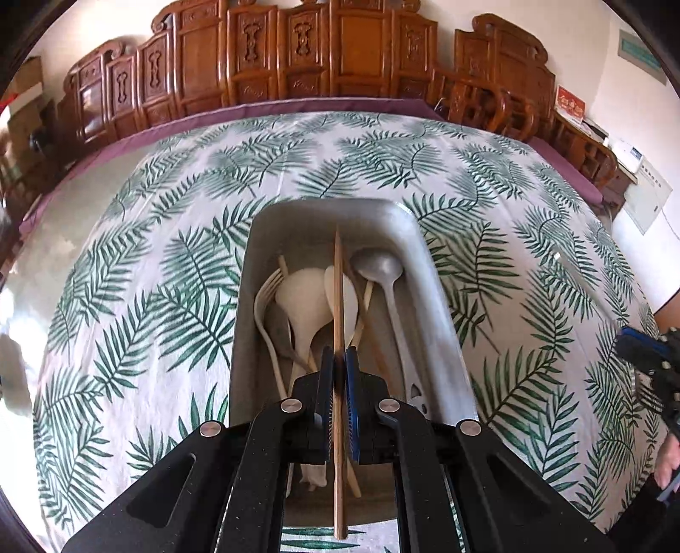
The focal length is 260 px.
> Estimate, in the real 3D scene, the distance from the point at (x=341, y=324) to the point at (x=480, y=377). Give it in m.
0.121m
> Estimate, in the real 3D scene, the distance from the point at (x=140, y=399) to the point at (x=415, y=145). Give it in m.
0.494m
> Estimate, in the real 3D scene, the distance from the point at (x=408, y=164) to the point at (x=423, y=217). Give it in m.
0.122m
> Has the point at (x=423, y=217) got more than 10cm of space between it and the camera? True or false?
true
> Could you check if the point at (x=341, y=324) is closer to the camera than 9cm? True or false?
false
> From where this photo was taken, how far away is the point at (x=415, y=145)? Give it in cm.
38.2cm
